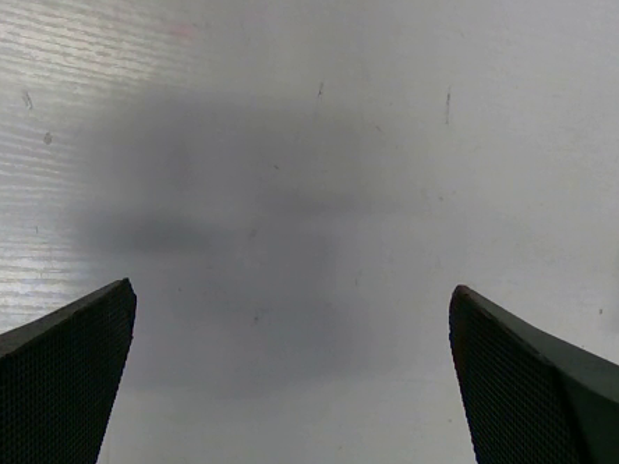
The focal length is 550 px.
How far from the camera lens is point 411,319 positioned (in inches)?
10.94

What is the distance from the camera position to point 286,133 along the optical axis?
237 mm

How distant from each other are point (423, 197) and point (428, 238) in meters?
0.02

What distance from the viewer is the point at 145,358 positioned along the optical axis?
0.786 ft

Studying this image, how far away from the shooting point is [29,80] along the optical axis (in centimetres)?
20.2

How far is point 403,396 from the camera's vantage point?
28.7 cm

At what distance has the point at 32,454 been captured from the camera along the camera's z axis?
97 mm

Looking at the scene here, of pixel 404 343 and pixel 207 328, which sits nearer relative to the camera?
pixel 207 328

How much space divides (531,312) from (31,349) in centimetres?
26.9

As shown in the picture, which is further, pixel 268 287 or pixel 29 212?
pixel 268 287

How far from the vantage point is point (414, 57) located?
0.25m

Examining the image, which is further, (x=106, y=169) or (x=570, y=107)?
(x=570, y=107)

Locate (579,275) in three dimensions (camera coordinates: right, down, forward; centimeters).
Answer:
(15.2, 2.4, 30.7)

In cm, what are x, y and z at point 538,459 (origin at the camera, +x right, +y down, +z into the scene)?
(3.7, 3.7, 8.9)

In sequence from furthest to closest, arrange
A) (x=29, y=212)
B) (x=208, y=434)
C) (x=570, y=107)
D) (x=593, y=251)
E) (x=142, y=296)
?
(x=593, y=251), (x=570, y=107), (x=208, y=434), (x=142, y=296), (x=29, y=212)

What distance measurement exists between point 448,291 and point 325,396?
82 mm

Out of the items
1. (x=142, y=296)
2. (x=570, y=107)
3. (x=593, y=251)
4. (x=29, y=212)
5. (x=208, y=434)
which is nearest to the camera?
(x=29, y=212)

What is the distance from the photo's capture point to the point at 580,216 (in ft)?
0.98

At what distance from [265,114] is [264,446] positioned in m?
0.16

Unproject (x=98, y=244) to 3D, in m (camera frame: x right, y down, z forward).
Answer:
(-0.086, 0.005, 0.223)

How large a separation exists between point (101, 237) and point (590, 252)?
10.14 inches

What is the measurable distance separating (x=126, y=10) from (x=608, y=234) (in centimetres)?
27.4

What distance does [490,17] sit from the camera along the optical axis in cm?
25.4
